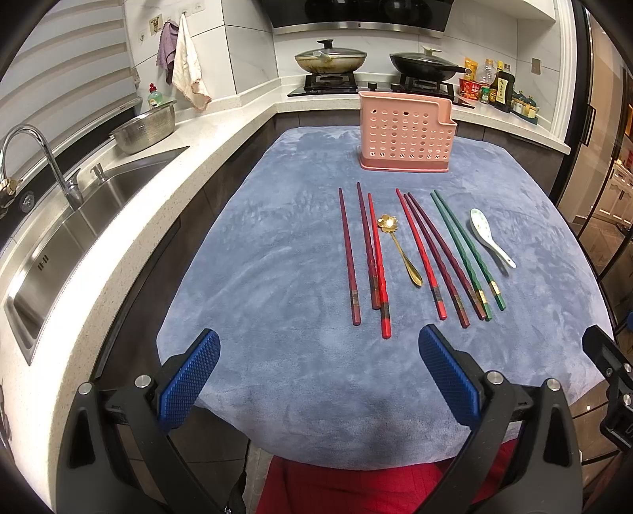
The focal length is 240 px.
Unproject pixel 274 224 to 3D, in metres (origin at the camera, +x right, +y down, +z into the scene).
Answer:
(-0.063, -0.048, 0.353)

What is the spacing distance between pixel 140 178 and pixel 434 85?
1200 mm

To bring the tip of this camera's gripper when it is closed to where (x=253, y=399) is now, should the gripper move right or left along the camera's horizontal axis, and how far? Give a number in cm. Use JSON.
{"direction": "left", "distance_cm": 6.0}

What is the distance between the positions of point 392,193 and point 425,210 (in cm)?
6.3

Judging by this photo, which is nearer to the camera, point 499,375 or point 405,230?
point 499,375

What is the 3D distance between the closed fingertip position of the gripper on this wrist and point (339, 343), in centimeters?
11.1

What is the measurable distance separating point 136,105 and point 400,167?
3.686 ft

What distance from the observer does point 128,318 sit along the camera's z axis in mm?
246

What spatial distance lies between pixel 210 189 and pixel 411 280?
0.422 metres

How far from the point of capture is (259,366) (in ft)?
0.711

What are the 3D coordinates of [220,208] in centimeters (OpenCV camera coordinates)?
(-21.7, -11.0, 51.3)

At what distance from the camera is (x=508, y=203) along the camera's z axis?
350mm

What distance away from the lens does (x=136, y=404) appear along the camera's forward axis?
0.050m

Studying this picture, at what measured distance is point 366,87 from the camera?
83.7 cm

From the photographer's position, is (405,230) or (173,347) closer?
(173,347)

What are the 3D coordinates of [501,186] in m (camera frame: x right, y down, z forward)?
(0.390, -0.148, 0.389)

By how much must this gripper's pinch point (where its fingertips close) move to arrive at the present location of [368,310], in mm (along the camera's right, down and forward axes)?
(55, 22, 118)

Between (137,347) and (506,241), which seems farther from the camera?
(506,241)

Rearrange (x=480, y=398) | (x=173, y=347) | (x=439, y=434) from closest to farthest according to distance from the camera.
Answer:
1. (x=480, y=398)
2. (x=439, y=434)
3. (x=173, y=347)

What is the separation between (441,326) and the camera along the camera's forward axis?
8.81 inches

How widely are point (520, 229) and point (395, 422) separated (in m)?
0.362

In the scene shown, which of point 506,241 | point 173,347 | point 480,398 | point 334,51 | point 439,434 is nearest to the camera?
point 480,398

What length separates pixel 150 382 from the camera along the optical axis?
0.062 meters

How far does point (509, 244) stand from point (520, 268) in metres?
0.048

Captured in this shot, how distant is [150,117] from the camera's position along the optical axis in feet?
1.757

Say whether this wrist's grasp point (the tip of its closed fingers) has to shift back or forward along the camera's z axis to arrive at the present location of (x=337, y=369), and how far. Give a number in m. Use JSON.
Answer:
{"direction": "forward", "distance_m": 0.079}

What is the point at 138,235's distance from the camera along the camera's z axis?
26.5 cm
